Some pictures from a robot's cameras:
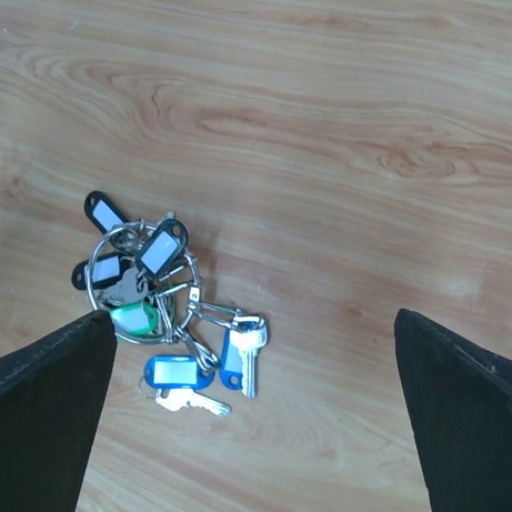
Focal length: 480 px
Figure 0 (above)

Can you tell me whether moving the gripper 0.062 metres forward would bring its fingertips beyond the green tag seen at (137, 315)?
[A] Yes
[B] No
B
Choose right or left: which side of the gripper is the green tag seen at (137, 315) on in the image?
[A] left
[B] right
A
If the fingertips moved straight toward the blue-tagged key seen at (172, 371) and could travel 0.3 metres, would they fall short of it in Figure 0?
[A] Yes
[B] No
B
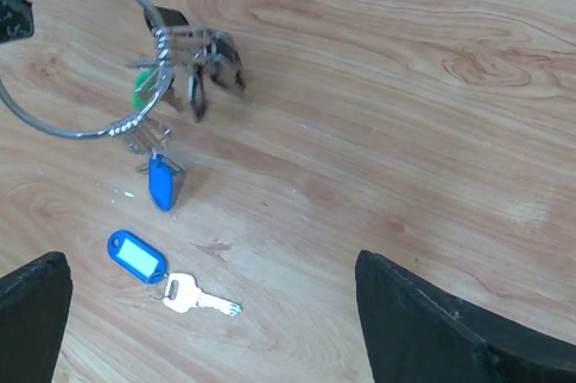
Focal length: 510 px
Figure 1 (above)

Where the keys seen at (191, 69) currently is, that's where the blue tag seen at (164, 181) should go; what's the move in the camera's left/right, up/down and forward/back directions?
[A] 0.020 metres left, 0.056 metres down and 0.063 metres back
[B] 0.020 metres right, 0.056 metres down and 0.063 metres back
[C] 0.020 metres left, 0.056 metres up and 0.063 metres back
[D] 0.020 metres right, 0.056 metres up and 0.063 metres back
D
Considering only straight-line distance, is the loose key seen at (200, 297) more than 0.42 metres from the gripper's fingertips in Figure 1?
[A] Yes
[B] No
B
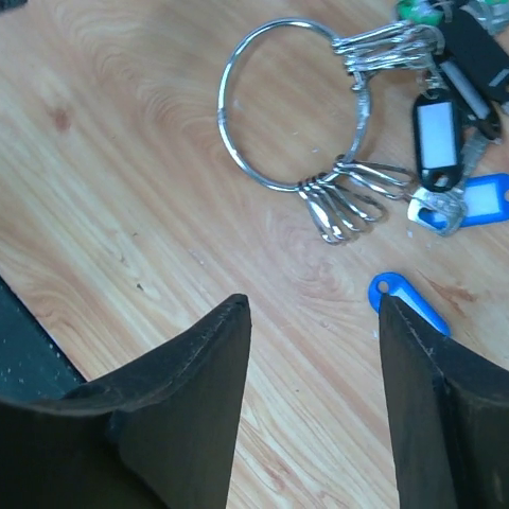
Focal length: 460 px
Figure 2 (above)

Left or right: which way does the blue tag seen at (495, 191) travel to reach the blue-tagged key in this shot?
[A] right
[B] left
B
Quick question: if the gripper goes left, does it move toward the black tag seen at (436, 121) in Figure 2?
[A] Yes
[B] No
B
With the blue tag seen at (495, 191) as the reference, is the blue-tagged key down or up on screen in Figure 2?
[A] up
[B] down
B
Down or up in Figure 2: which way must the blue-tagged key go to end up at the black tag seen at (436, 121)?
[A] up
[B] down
A
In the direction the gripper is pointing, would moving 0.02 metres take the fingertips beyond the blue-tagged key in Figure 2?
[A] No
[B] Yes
A
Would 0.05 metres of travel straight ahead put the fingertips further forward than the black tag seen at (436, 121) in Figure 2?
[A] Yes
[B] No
B
